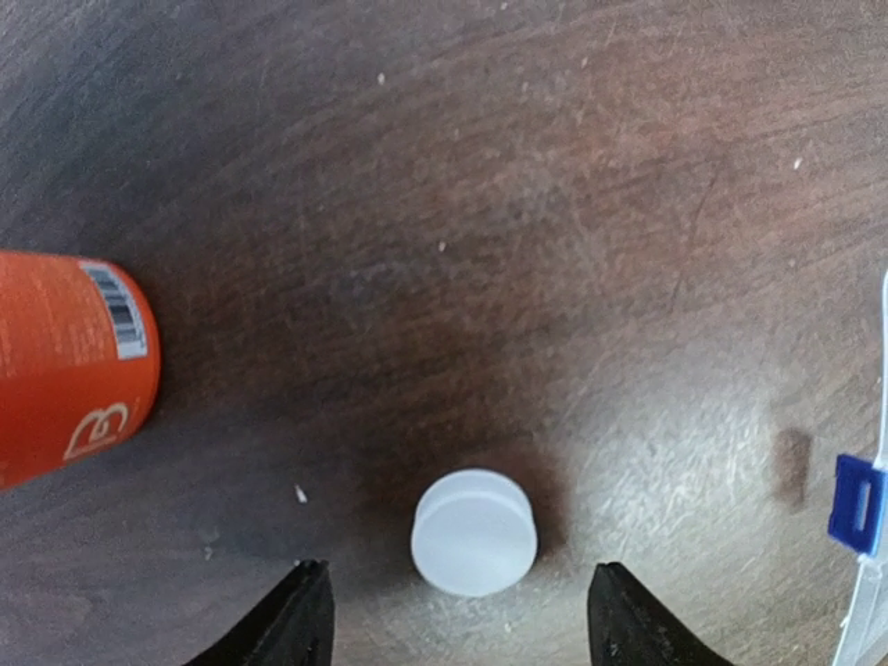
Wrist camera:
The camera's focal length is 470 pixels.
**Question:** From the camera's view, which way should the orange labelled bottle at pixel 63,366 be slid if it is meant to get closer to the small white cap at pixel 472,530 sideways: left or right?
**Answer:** right

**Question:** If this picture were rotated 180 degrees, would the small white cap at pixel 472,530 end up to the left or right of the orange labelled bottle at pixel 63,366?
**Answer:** left

